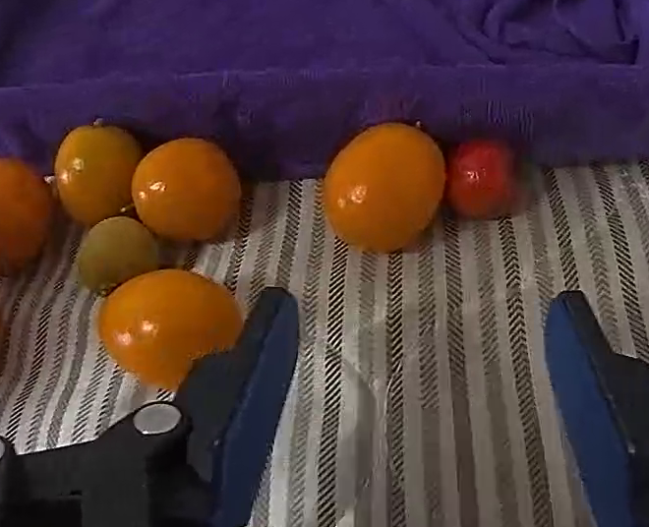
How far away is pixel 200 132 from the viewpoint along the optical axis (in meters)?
0.182

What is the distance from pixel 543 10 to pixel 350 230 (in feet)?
0.406

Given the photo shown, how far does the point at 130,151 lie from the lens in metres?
0.182

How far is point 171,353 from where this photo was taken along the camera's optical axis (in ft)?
0.469

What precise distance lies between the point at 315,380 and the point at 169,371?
37 millimetres

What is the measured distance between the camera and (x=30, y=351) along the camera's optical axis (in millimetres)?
177

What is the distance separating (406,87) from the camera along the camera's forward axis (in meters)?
0.158

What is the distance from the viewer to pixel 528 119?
0.156m

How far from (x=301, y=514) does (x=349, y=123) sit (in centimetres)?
10.6

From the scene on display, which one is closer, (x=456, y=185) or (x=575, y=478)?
(x=575, y=478)

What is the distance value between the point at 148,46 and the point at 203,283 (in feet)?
0.489

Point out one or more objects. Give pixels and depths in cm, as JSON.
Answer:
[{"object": "small red fruit", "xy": [480, 176], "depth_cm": 15.8}, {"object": "yellow-orange fruit", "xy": [163, 322], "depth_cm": 14.3}, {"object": "purple towel", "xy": [311, 2], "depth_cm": 24.2}]

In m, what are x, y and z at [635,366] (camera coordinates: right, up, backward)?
(0.048, -0.018, -0.085)

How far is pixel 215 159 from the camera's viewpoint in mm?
174

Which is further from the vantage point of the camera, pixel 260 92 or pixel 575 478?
pixel 260 92

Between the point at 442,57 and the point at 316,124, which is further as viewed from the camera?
the point at 442,57

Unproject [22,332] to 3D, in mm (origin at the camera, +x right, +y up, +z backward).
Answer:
(-99, -26, -181)

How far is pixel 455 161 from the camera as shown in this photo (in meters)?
0.161
